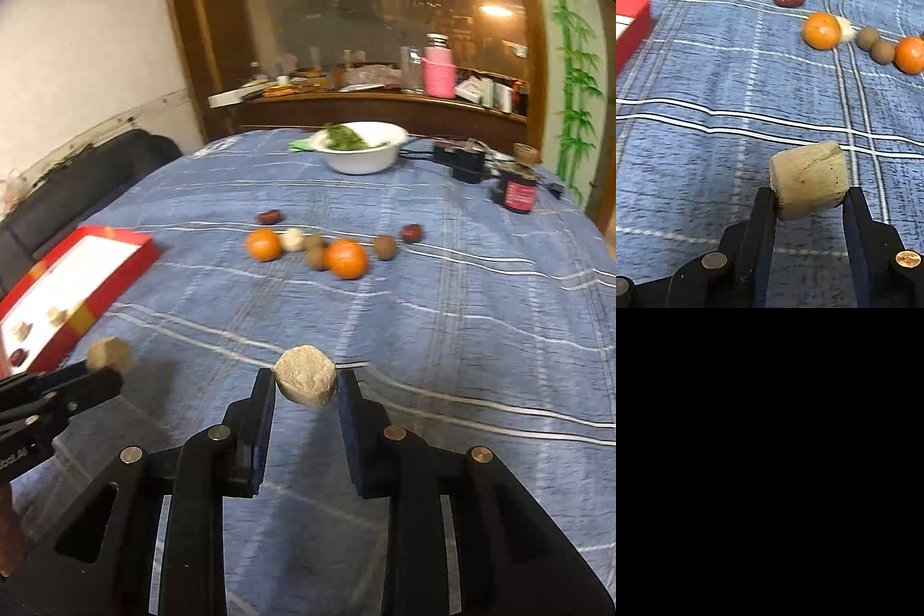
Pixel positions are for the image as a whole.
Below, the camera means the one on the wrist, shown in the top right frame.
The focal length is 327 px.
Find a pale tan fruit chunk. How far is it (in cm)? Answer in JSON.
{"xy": [809, 179], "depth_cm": 11.1}
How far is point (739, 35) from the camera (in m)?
0.262
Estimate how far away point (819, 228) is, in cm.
16.4
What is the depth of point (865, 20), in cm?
34.0
